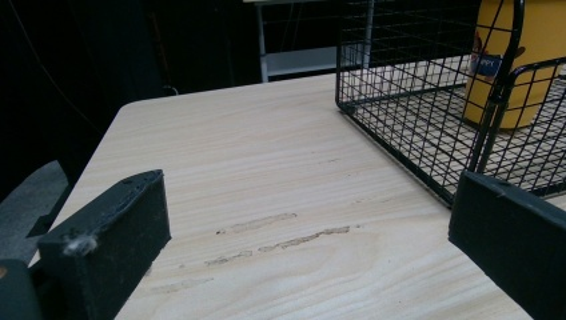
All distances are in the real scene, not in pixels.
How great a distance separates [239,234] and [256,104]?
236 millimetres

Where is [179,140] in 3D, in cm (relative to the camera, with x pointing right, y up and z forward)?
(-11.7, 2.2, 32.8)

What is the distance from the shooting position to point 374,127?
12.46 inches

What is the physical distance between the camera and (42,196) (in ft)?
4.66

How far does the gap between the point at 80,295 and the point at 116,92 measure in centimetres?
152.3

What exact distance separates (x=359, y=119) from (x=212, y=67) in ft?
6.32

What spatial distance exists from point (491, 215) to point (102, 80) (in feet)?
5.06

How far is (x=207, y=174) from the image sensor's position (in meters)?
0.27

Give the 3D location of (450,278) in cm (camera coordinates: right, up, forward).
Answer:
(9.3, -6.6, 16.0)

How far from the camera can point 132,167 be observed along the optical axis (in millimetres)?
287

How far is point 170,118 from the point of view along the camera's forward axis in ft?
1.25

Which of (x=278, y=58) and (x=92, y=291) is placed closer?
(x=92, y=291)

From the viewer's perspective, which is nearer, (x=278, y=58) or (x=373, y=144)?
(x=373, y=144)

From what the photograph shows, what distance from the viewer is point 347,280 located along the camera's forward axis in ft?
0.54

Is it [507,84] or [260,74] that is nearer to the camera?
[507,84]

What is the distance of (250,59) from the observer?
2124 millimetres

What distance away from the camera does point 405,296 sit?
15.3 cm

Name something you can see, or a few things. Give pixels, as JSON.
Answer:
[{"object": "basket", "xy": [413, 100]}]
